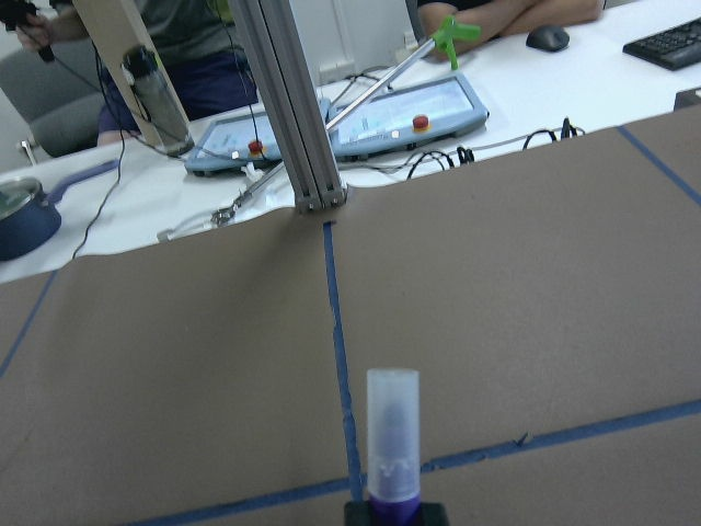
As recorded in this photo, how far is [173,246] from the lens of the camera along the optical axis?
704 mm

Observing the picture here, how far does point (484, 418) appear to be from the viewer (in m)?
0.406

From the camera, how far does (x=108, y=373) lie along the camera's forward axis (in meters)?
0.544

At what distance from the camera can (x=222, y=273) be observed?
0.630 m

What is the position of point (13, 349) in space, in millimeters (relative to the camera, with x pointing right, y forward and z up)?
(-411, 614, -107)

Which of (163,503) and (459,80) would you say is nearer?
(163,503)

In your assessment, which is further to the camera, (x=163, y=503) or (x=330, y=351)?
(x=330, y=351)

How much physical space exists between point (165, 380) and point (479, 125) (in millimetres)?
715

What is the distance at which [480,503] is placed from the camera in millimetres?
357

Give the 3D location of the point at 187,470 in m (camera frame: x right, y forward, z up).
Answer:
(-0.140, 0.432, -0.178)

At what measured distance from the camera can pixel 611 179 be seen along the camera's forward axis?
1.953 feet

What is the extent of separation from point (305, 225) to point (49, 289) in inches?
14.32

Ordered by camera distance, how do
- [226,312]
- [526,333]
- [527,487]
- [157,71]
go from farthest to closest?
[157,71] > [226,312] > [526,333] > [527,487]

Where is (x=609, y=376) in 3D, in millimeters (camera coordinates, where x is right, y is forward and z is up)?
(208, 408, -93)

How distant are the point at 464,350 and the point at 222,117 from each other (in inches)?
38.65

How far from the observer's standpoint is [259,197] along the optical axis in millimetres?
935

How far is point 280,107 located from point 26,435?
17.08 inches

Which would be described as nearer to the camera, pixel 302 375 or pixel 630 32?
pixel 302 375

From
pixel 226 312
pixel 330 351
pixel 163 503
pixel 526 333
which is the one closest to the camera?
pixel 163 503

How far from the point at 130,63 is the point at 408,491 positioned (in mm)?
1167

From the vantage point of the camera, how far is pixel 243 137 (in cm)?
110.7

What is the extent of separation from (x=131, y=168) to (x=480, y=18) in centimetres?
90.1

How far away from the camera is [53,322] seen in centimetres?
63.5
